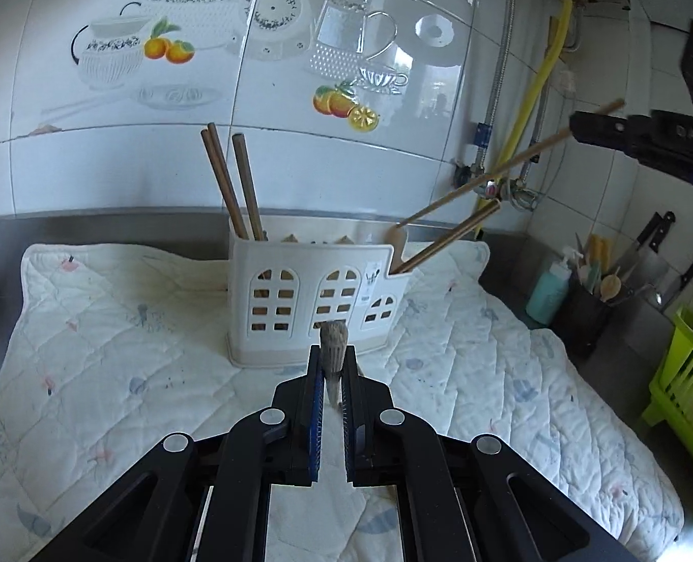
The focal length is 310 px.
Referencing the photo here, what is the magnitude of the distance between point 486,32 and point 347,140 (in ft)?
1.098

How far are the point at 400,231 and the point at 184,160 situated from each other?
278 mm

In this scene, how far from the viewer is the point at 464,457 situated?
0.231 feet

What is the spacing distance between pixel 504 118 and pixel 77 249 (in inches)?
28.13

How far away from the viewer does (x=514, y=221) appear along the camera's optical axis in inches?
24.56

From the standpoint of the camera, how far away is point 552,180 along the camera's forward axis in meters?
0.580

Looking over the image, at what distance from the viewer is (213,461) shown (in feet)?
0.221

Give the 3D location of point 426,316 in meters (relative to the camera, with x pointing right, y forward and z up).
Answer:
(0.123, 0.469, -0.055)

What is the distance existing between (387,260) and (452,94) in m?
0.326

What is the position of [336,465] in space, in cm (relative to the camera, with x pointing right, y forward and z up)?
(-0.7, 23.1, -15.5)

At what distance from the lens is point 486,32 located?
370 millimetres

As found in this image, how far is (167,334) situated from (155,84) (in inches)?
11.68

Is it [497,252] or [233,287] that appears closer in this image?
[233,287]

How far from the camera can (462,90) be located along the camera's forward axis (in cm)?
41.8

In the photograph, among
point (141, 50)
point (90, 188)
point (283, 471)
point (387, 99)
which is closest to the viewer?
point (283, 471)

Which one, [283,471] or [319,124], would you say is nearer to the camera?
[283,471]

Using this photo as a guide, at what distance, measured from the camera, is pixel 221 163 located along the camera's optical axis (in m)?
0.250

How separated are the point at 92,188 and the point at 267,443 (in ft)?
1.330

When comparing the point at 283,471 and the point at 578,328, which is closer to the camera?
the point at 283,471

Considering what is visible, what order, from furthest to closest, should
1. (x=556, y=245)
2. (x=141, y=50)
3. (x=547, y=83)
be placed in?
(x=556, y=245) → (x=547, y=83) → (x=141, y=50)

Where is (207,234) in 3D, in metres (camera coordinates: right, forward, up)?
(-0.177, 0.369, 0.059)

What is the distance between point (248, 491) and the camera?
0.171 feet

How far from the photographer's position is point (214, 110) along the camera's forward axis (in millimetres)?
313
